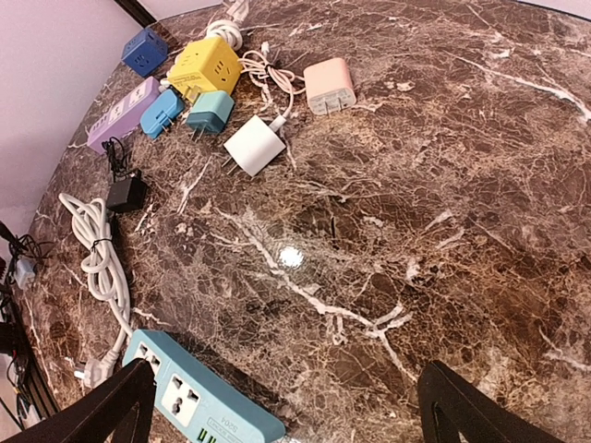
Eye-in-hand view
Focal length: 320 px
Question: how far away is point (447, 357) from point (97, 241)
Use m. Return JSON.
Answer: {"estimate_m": 0.369}

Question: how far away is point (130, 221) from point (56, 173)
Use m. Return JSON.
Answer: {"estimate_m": 0.373}

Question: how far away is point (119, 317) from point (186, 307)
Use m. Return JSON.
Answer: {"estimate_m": 0.088}

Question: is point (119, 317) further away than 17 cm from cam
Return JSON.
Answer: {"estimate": true}

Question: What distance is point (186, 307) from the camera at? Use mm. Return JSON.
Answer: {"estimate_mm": 277}

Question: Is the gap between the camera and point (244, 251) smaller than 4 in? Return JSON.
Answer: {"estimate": false}

